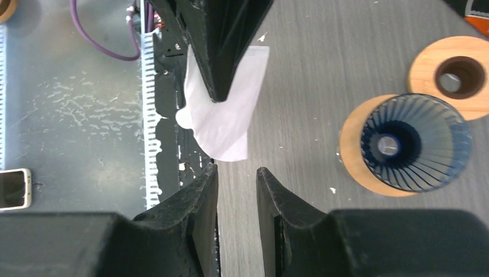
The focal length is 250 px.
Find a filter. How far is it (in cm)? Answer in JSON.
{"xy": [414, 138], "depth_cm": 28.5}
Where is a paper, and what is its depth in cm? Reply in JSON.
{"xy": [218, 120], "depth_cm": 19.6}
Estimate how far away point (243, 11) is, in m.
0.142
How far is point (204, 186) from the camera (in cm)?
10.7
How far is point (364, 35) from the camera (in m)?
0.396
